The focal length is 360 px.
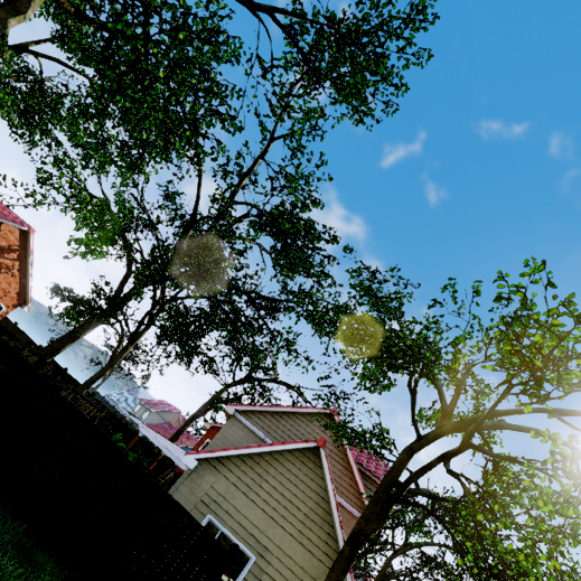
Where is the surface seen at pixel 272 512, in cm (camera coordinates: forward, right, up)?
(1161, -59, -741)

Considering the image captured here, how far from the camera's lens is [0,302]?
23.3m

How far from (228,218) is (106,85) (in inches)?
706

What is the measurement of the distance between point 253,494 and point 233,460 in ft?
4.23

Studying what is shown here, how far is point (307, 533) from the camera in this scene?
11381 mm

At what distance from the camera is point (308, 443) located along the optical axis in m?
12.6

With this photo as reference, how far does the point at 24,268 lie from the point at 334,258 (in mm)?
20279

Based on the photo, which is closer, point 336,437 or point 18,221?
point 336,437

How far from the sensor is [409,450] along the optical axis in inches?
405

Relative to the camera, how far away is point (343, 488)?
16.6 metres

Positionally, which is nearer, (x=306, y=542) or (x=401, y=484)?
(x=401, y=484)

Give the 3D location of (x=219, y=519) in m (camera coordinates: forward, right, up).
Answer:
(11.32, -2.29, -7.49)

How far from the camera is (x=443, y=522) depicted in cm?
852

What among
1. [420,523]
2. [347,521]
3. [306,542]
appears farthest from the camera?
[347,521]

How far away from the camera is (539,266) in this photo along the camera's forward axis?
506 cm

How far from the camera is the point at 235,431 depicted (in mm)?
17555

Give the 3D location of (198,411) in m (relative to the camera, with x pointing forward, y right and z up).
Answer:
(30.64, -7.94, -10.57)

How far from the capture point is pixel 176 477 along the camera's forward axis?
25634 mm

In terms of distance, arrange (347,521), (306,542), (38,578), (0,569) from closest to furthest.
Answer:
1. (0,569)
2. (38,578)
3. (306,542)
4. (347,521)

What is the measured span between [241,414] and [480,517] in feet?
43.8

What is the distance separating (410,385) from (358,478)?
790 cm

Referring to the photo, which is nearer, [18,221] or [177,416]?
[18,221]

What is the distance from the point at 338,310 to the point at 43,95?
4736cm
